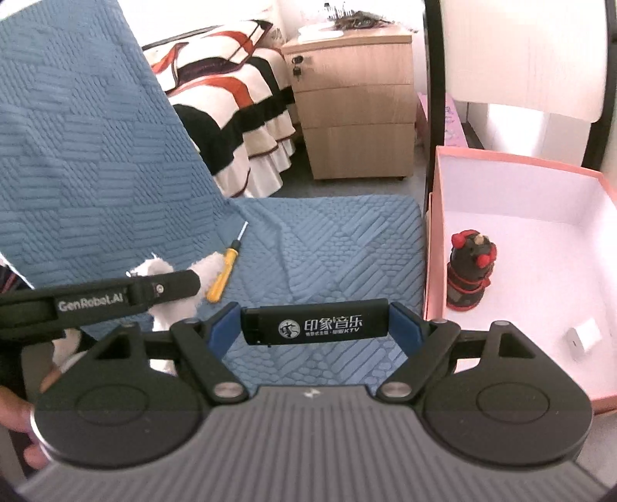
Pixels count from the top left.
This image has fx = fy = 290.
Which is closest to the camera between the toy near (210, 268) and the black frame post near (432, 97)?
The toy is closer to the camera.
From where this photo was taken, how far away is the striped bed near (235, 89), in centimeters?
68 centimeters, roughly.
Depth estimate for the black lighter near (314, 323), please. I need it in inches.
Looks like 5 inches.
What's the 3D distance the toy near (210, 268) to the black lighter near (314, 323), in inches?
It's about 5 inches.
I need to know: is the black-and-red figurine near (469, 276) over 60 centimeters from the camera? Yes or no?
No.
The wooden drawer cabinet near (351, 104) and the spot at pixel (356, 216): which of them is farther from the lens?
The wooden drawer cabinet near (351, 104) is further away.
